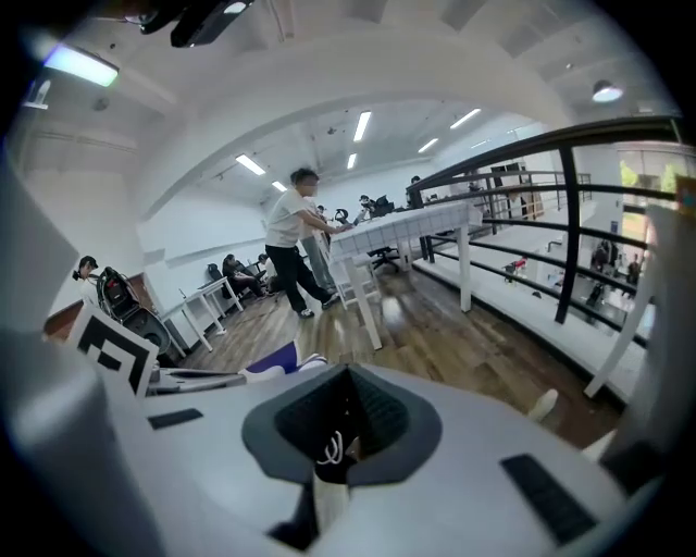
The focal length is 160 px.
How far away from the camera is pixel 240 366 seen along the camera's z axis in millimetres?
1315

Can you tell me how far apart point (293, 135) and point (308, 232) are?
3301mm

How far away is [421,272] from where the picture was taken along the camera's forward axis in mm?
1936

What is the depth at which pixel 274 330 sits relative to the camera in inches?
70.85

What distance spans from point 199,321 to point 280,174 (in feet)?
16.289

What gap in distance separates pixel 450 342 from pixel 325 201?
600.1cm

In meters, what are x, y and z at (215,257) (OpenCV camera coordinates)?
(-3.024, -0.584, 3.135)

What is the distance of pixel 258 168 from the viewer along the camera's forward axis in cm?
308.0

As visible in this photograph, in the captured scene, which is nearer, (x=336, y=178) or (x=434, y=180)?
(x=434, y=180)

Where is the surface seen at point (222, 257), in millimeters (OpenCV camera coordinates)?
(-3018, -613, 3352)

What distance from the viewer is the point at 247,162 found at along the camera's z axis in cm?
265.4

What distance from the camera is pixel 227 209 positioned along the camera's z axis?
3.800m

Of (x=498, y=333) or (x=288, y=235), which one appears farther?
(x=288, y=235)

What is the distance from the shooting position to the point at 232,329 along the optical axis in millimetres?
2243

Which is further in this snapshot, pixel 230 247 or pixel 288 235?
pixel 230 247

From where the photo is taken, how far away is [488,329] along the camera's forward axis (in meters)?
0.837

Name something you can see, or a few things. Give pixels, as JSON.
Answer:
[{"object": "black railing", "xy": [564, 217]}]

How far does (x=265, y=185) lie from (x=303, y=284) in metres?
5.180
